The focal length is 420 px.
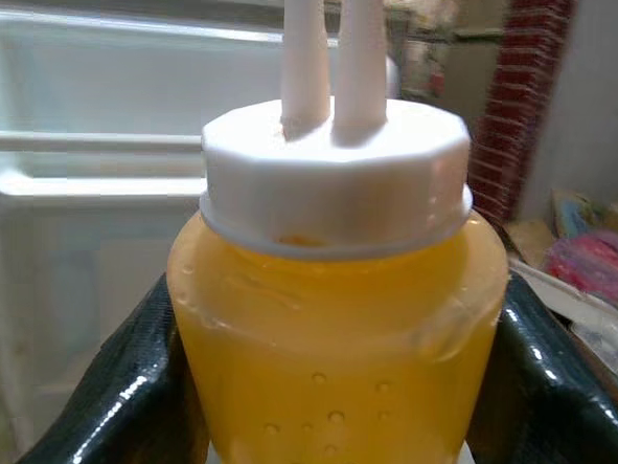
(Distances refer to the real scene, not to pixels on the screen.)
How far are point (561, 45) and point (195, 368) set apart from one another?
1055mm

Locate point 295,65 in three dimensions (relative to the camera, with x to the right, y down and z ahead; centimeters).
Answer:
(-0.2, -2.4, 6.1)

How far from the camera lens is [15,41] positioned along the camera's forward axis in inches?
13.73

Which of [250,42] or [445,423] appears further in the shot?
[250,42]

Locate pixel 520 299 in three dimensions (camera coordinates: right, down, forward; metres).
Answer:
(0.033, 0.010, 0.066)

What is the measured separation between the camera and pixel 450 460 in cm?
7.0

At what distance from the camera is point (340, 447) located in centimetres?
6.2

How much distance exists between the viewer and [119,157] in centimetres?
36.8

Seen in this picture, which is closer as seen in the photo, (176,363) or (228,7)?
(176,363)

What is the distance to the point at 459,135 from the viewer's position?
2.41 inches

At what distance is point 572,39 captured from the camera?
87.0 cm

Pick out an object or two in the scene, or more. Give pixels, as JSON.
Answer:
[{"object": "yellow squeeze bottle", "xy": [339, 370]}]

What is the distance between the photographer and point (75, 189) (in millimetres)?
365

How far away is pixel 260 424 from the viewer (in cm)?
6.1

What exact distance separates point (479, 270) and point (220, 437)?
0.157 ft

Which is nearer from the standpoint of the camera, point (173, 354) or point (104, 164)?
point (173, 354)

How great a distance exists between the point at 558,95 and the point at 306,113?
1021 mm

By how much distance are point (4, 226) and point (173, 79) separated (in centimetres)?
19.6
